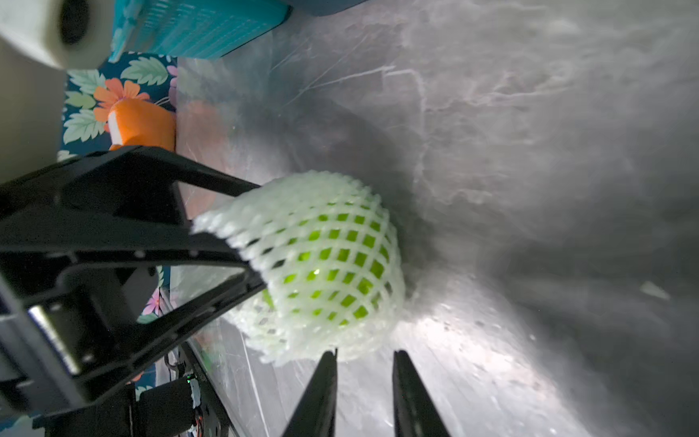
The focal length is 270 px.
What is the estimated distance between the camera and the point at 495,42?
0.114 m

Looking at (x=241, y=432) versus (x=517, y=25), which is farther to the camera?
(x=241, y=432)

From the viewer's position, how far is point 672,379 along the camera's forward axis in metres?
0.080

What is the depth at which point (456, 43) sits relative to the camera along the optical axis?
0.417 ft

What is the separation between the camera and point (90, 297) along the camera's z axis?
9.6 cm

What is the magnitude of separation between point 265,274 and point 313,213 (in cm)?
3.0

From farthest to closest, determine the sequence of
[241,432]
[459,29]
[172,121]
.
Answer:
[172,121], [241,432], [459,29]

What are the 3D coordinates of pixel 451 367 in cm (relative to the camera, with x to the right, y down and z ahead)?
(5.1, 6.8, 13.2)

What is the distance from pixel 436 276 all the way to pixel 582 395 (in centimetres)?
6.5

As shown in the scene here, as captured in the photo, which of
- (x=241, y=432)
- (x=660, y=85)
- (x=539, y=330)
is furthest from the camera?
(x=241, y=432)

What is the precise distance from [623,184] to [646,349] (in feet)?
0.165

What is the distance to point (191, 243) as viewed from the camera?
0.346 feet

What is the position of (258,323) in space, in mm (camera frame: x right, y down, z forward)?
(-40, 43, 121)

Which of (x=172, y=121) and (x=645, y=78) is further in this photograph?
(x=172, y=121)

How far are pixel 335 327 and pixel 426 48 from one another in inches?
5.39

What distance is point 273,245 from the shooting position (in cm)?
10.9

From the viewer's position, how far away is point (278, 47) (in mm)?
249

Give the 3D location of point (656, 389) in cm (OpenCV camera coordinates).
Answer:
(9.7, 5.1, 8.3)

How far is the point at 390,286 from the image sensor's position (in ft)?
0.415

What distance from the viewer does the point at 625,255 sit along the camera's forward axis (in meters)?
0.087

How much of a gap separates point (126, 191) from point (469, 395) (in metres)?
0.195

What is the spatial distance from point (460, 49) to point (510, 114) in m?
0.040
